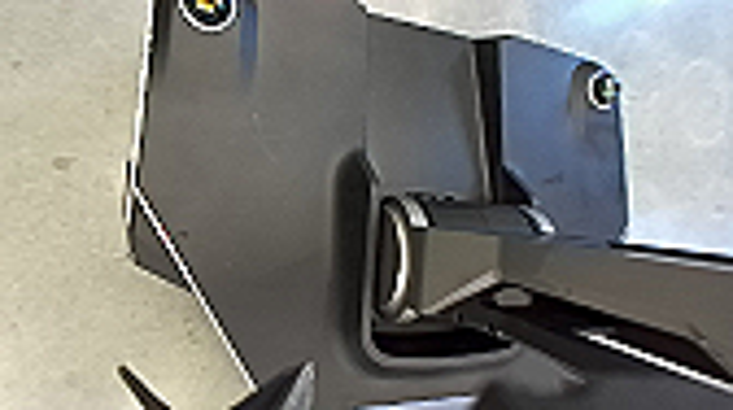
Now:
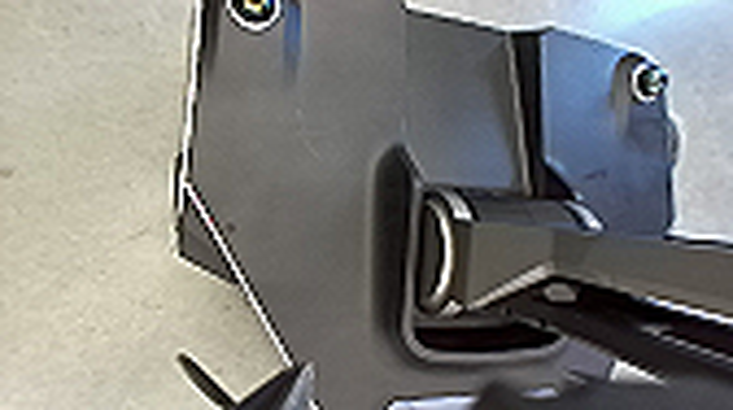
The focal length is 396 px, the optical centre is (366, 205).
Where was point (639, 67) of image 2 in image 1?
[594, 75]
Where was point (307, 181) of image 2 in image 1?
[264, 185]
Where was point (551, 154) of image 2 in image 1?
[510, 159]
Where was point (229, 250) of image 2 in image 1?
[180, 258]
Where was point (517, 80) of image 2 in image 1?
[477, 86]
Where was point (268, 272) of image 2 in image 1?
[222, 278]
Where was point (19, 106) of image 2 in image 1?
out of view
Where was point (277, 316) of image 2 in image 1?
[229, 321]
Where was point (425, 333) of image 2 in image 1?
[382, 338]
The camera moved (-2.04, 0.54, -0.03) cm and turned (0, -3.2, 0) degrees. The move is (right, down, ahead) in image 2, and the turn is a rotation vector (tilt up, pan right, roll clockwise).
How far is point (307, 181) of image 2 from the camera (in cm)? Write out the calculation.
In image 1: (264, 185)
Lens distortion: small
With the camera's turn undone = (264, 185) rotated by (0, 3.2, 0) degrees = (287, 185)
Parallax in x = 287 − 307 = -20 px
Pixels from centre = 287 − 366 = -79 px
Depth = (focal length × move right − pixels from centre × move ahead) / parallax = (396 × (-2.04) − (-79) × (-0.03)) / (-20) = (-807.84 − 2.37) / (-20) = -810.21 / (-20) = 40.5 cm
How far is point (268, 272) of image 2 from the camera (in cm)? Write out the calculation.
In image 1: (222, 278)
Lens distortion: small
With the camera's turn undone = (222, 278) rotated by (0, 3.2, 0) degrees = (247, 277)
Parallax in x = 247 − 268 = -21 px
Pixels from centre = 247 − 366 = -119 px
Depth = (focal length × move right − pixels from centre × move ahead) / parallax = (396 × (-2.04) − (-119) × (-0.03)) / (-21) = (-807.84 − 3.57) / (-21) = -811.41 / (-21) = 38.6 cm
